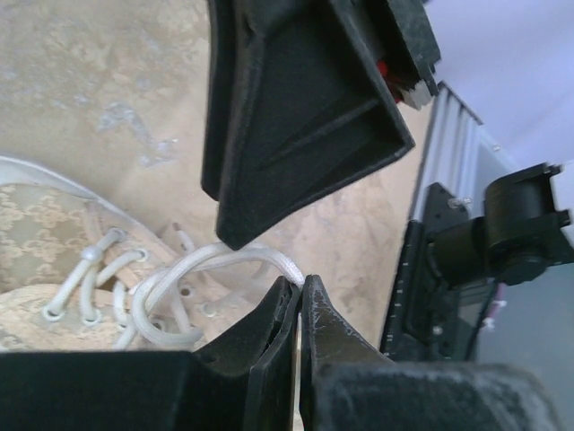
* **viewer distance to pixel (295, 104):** 13.0 cm.
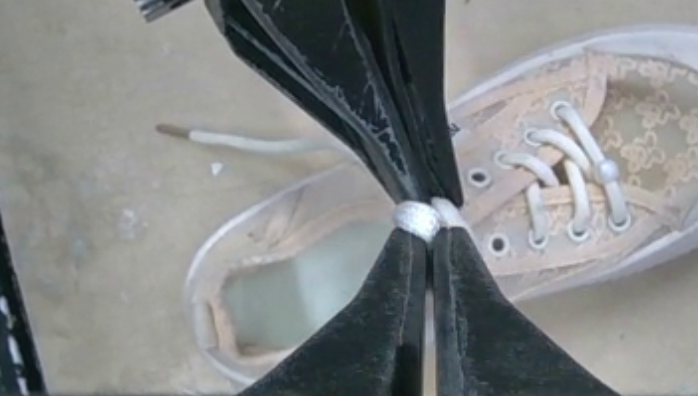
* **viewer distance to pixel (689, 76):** 31.2 cm.
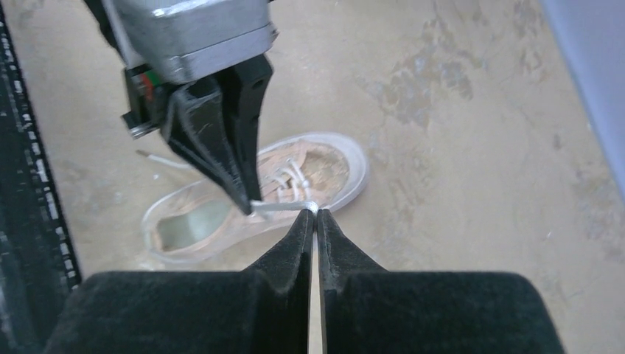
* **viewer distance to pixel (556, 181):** 45.8 cm.
